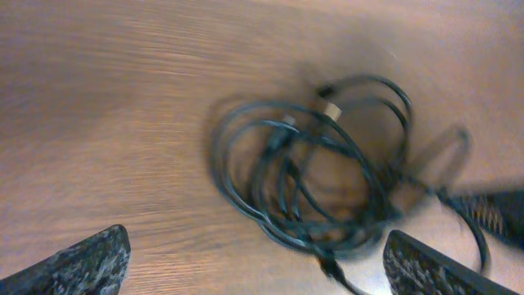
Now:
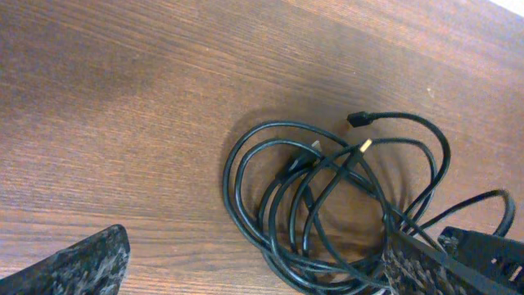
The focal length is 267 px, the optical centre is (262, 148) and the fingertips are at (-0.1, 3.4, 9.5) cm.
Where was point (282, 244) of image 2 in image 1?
[275, 213]
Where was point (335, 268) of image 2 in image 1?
[328, 228]
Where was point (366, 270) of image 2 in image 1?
[358, 222]
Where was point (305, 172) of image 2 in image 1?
[286, 147]
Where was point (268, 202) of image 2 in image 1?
[257, 180]
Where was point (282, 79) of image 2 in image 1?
[250, 68]
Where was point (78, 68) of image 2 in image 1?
[65, 95]
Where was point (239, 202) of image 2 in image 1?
[230, 185]
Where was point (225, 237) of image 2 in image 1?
[224, 217]
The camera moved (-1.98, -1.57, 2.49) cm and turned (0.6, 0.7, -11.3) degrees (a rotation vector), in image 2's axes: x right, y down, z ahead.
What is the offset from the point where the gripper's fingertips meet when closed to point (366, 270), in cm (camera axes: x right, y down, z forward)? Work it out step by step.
In image 1: (358, 222)
Lens distortion: small
With the camera's turn undone = (358, 222) rotated by (-0.6, -0.7, 11.3) degrees = (338, 242)
Parallax in x = 338 - 366 = -28 px
Pixels from centre = 338 - 262 = 76 px
Depth = (focal length * move right - pixels from centre * move ahead) / parallax = (267 * (-1.98) - 76 * 2.49) / (-28) = (-528.66 - 189.24) / (-28) = -717.9 / (-28) = 25.6 cm
Right of the camera: about 10.1 cm
Down from the camera: about 11.9 cm
From the fingertips = (right, down, depth) - fingertips = (10.1, 11.9, 25.6) - (-0.1, 3.4, 9.5) = (10.2, 8.5, 16.1) cm
Would the fingertips close on that exact spot? no
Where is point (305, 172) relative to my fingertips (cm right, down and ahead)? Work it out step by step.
In image 1: (286, 147)
Lens distortion: small
With the camera's turn undone = (286, 147) rotated by (-0.6, -0.7, 11.3) degrees = (282, 154)
Parallax in x = 282 - 305 = -23 px
Pixels from centre = 282 - 262 = 20 px
Depth = (focal length * move right - pixels from centre * move ahead) / parallax = (267 * (-1.98) - 20 * 2.49) / (-23) = (-528.66 - 49.8) / (-23) = -578.46 / (-23) = 25.2 cm
Right of the camera = (x - centre x) * depth / focal length = (305 - 262) * 25.2 / 267 = 4.1 cm
Down from the camera = (y - centre y) * depth / focal length = (172 - 148) * 25.2 / 267 = 2.3 cm
From the fingertips = (right, down, depth) - fingertips = (4.1, 2.3, 25.2) - (-0.1, 3.4, 9.5) = (4.2, -1.1, 15.7) cm
Would the fingertips close on that exact spot? no
